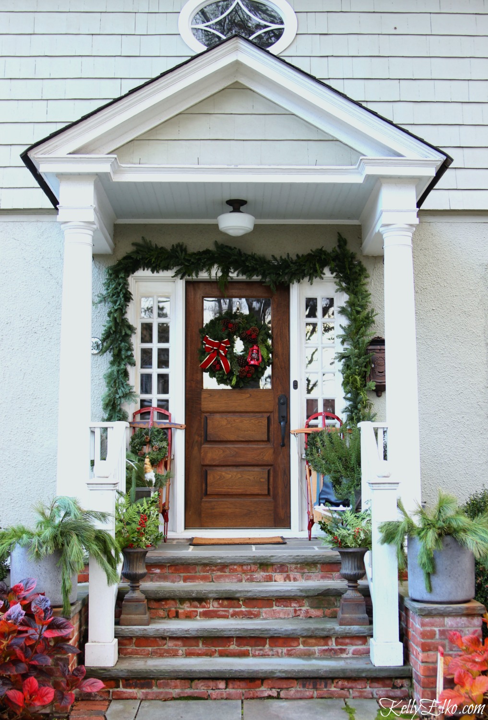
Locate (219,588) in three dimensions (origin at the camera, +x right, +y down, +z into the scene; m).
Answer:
(-0.16, 1.49, 4.42)

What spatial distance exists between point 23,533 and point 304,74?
3482 millimetres

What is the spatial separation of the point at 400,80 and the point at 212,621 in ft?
15.9

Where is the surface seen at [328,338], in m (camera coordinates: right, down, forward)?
(0.75, -0.19, 5.98)

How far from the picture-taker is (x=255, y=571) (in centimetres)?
462

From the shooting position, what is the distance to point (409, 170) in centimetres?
462

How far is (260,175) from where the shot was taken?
4.77 m

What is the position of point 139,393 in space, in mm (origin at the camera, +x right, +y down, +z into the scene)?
(-904, 288, 5887)

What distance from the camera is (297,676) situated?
392 centimetres

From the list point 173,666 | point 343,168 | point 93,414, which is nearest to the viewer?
point 173,666

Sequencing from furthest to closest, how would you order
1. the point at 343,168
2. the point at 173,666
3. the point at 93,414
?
the point at 93,414
the point at 343,168
the point at 173,666

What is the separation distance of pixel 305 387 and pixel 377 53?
312 centimetres

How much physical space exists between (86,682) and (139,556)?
2.85 ft

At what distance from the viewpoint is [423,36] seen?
6215 millimetres

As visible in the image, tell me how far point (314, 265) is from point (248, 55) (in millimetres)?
1801

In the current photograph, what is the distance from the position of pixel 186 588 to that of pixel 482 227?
3980 mm

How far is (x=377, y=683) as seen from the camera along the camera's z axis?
3.93 meters

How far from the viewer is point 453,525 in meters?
3.79

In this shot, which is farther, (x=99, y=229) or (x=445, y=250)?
(x=445, y=250)

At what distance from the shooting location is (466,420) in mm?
5863

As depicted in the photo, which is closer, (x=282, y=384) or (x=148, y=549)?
(x=148, y=549)

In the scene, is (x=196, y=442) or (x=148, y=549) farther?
(x=196, y=442)

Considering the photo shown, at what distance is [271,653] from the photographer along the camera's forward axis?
163 inches
